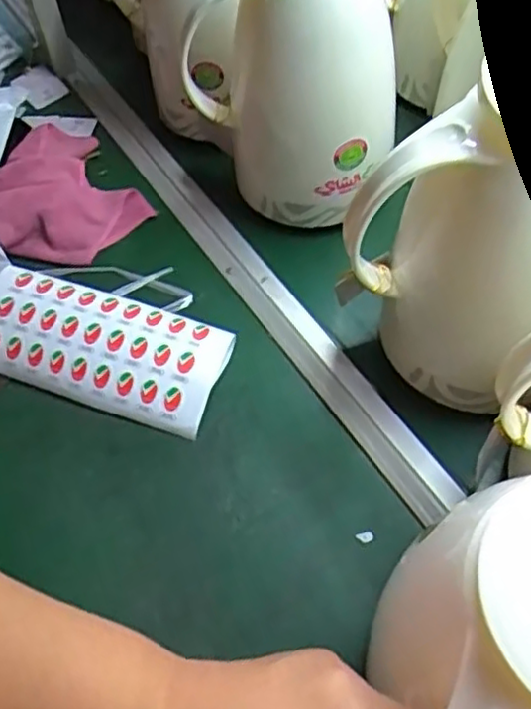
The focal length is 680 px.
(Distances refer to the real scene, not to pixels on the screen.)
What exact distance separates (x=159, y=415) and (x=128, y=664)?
0.303 meters

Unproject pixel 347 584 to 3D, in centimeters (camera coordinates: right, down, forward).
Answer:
(5.7, 16.1, 49.4)

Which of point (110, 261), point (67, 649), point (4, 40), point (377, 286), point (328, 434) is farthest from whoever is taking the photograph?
point (4, 40)

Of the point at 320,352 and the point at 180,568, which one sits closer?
the point at 180,568

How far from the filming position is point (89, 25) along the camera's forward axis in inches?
39.58

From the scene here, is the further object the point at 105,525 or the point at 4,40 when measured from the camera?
the point at 4,40

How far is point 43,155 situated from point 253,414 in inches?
14.48

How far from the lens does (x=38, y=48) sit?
0.874m

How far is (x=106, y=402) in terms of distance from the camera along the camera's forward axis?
577mm

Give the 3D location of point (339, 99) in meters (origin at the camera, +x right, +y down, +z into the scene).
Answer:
(0.067, -0.230, 0.605)

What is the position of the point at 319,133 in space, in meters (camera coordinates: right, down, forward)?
(0.050, -0.206, 0.625)

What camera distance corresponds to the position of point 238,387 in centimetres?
58.3

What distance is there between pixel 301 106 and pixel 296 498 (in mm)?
344

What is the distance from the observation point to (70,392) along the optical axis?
0.583 metres

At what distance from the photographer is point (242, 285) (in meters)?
0.652

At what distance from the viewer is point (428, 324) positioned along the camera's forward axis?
52.4 cm

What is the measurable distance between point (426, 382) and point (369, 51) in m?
0.288

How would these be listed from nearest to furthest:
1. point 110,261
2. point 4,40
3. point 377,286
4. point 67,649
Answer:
1. point 67,649
2. point 377,286
3. point 110,261
4. point 4,40

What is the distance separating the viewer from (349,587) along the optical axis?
49.3 centimetres

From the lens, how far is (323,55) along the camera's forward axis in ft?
1.880

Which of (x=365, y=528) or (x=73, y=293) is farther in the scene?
(x=73, y=293)

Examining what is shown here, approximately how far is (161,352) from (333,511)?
0.626ft

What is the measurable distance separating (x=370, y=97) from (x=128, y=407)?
0.350 metres
